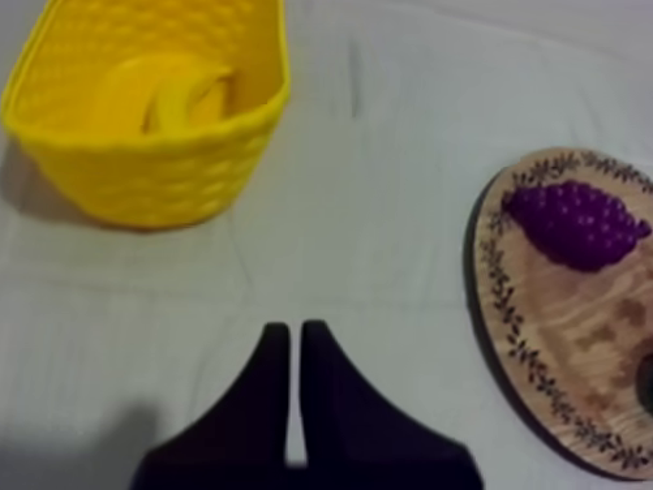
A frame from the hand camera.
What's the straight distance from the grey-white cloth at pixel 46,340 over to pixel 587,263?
Straight line: 0.435 m.
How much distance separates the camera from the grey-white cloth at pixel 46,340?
I'd estimate 0.310 m.
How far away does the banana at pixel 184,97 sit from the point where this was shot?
It's 0.433 m away.
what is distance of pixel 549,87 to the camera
It's roughly 0.548 m from the lens.
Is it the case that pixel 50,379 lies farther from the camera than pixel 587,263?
no
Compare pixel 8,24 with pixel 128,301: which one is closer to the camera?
Going with pixel 128,301.
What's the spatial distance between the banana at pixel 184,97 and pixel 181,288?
approx 0.188 m
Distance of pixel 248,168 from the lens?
0.342 m or so.
